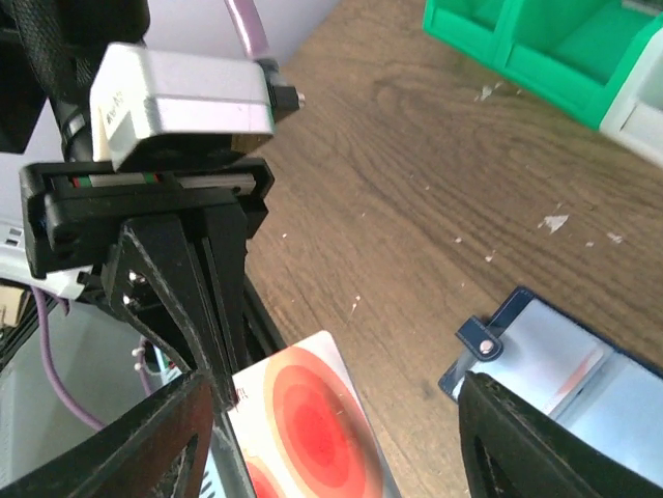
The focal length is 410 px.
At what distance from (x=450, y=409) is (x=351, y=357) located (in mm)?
100

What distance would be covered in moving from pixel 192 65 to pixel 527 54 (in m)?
0.334

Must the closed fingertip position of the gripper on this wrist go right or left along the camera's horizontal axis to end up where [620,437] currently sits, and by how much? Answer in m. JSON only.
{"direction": "right", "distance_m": 0.174}

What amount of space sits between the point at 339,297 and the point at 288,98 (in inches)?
11.51

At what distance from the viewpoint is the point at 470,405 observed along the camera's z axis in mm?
92

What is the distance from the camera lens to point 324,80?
568 millimetres

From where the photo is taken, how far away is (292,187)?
0.517m

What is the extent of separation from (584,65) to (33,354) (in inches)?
36.78

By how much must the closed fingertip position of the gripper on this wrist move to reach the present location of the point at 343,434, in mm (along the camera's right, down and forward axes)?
(3, 20, 23)

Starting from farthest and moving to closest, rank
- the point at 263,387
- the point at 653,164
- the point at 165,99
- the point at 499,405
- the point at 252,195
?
1. the point at 653,164
2. the point at 252,195
3. the point at 263,387
4. the point at 165,99
5. the point at 499,405

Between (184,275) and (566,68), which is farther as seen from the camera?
(566,68)

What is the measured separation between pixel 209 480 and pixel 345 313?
0.722 ft

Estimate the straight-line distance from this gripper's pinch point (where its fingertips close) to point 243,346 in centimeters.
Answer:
7.4

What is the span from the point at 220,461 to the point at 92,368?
0.314 m

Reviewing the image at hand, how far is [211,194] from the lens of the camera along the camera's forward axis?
169 mm

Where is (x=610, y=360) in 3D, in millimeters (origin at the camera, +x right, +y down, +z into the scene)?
(183, 72, 260)

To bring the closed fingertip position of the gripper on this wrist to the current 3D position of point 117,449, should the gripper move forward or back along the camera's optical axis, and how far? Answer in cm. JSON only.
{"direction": "back", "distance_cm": 3.5}

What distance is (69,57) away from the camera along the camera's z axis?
0.549ft

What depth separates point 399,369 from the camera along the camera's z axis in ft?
1.139

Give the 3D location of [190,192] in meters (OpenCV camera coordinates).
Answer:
(-0.056, -0.023, 0.164)

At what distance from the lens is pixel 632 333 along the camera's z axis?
0.880 feet

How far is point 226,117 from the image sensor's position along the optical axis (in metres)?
0.115

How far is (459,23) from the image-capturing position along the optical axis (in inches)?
15.91

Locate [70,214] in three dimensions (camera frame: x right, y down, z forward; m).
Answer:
(-0.088, -0.012, 0.136)

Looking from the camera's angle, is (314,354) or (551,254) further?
(551,254)

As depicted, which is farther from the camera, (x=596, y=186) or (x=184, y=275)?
(x=596, y=186)

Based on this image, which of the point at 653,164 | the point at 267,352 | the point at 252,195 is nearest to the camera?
the point at 252,195
